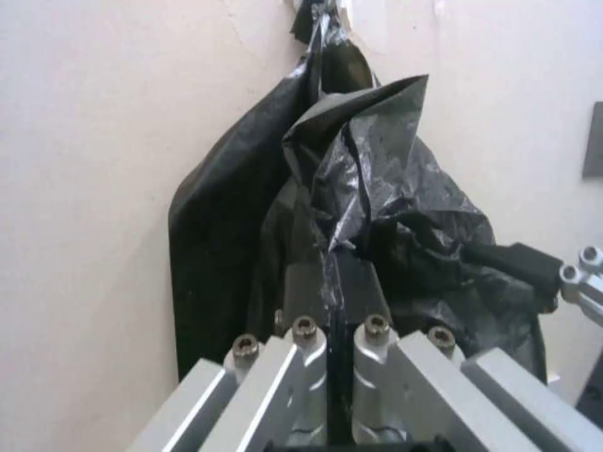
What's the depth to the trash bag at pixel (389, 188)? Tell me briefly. Looks like 0.165 m.
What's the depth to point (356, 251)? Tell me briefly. Looks like 0.161 m.
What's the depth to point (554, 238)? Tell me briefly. Looks like 0.491 m.
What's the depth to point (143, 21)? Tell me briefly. Looks like 0.238 m.
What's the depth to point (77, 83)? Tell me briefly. Looks like 0.227 m.
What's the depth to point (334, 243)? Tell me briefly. Looks like 0.156 m.
